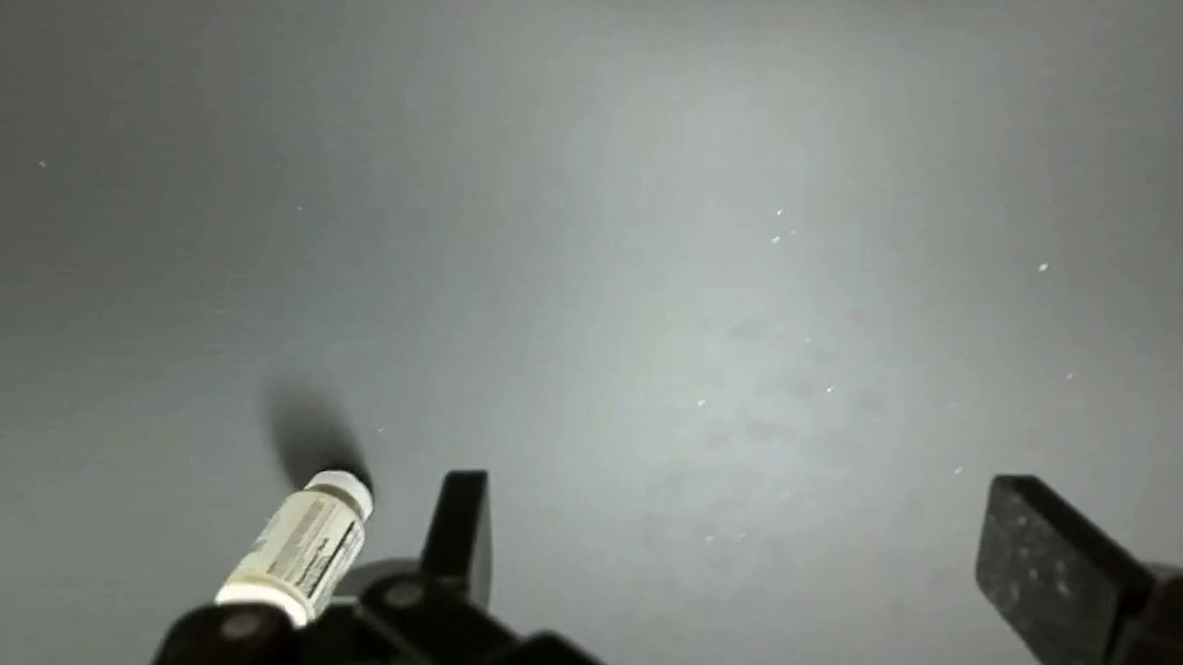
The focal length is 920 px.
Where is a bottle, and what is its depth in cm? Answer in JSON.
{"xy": [297, 549], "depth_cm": 47.4}
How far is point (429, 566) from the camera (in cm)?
12.4
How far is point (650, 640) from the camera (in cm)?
57.2
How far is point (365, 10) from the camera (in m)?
0.413
